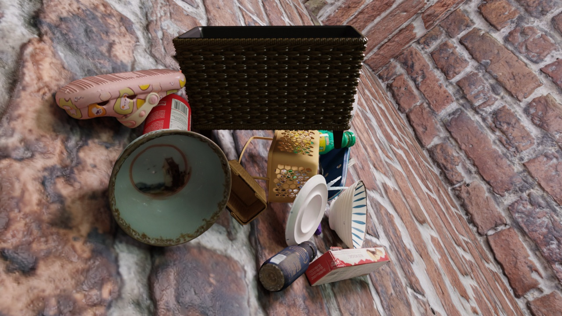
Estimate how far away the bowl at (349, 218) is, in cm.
98.5
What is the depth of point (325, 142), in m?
1.038
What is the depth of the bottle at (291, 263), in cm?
72.1
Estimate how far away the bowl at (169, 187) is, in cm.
55.3
